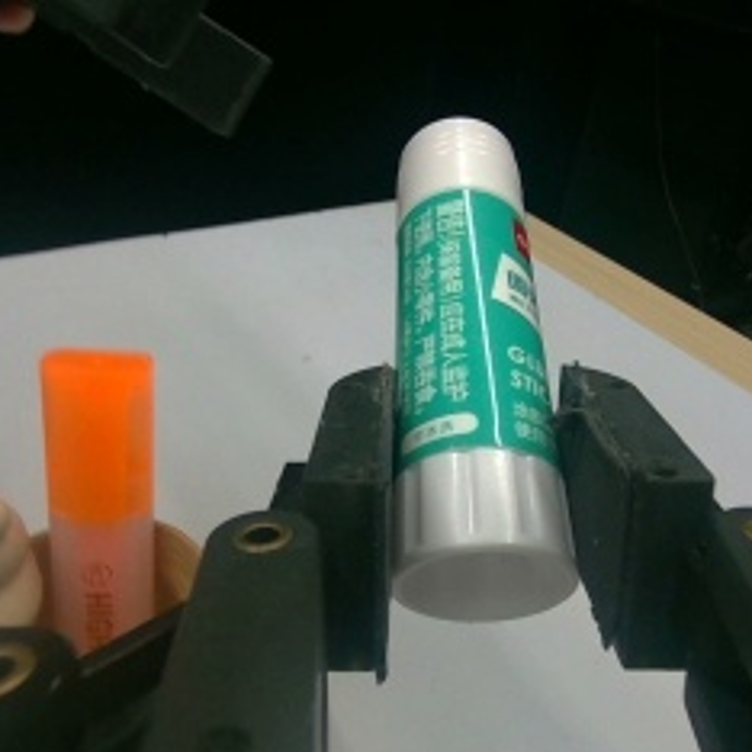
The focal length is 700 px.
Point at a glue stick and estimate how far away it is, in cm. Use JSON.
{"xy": [480, 535], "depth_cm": 7.5}
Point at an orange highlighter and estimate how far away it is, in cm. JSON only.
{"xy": [94, 380], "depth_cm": 15.4}
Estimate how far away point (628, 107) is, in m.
1.444
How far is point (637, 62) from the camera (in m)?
1.392
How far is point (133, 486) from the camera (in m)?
0.166
